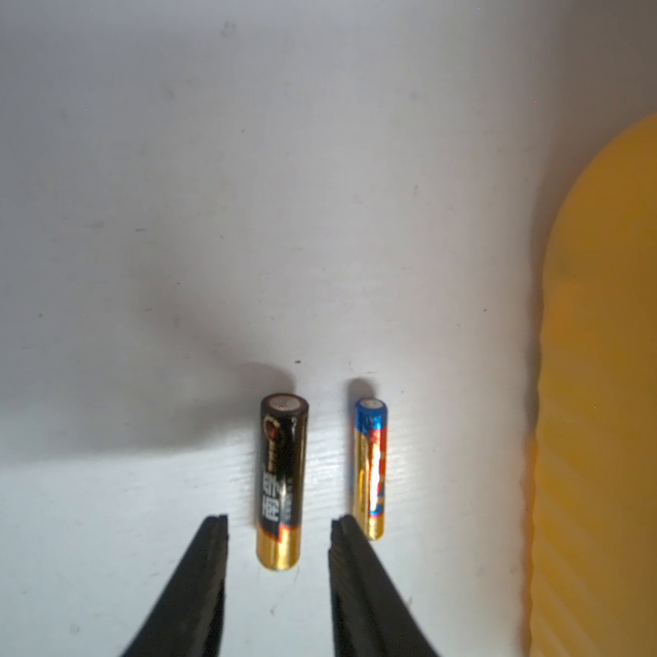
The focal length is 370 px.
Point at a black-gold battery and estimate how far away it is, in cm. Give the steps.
Location: (284, 409)
Endpoints: (279, 570), (285, 393)
Span in pixels = sqrt((285 - 279)**2 + (570 - 393)**2) = 177 px
Real span ~ 5.1 cm
Distance = focal length * real span / span in pixels = 370 * 5.1 / 177 = 10.7 cm
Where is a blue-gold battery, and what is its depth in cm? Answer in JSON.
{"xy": [372, 414], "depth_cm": 10.9}
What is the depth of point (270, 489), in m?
0.106
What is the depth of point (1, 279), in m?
0.095
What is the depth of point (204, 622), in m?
0.073
